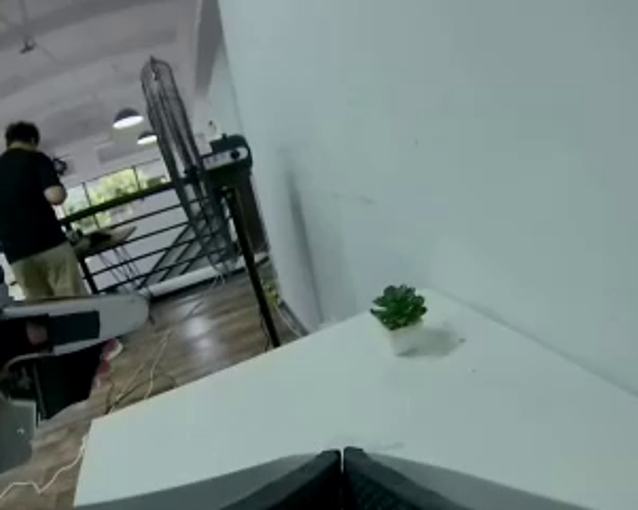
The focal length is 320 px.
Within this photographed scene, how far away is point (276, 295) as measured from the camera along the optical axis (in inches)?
96.28

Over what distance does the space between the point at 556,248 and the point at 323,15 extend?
0.670 m

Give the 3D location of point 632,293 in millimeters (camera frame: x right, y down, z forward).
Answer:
(303, 29, 227)

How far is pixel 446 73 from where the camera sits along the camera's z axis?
0.391m

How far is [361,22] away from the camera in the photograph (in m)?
0.525

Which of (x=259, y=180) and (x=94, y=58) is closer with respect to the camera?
(x=259, y=180)

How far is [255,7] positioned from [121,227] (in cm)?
234.2

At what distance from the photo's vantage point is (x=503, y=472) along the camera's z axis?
0.210m

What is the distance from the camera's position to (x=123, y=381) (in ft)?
6.951

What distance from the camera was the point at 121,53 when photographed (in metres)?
3.902

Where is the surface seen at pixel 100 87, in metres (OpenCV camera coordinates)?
(-3.114, -2.432, 3.964)

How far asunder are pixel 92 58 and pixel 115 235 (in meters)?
3.218

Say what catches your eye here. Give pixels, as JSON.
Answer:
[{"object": "person", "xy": [24, 210]}]

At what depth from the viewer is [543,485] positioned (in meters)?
0.186

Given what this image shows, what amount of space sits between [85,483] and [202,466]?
0.153 metres

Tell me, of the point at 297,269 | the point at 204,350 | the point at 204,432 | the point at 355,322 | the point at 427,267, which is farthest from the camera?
the point at 204,350

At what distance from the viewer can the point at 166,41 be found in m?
4.150
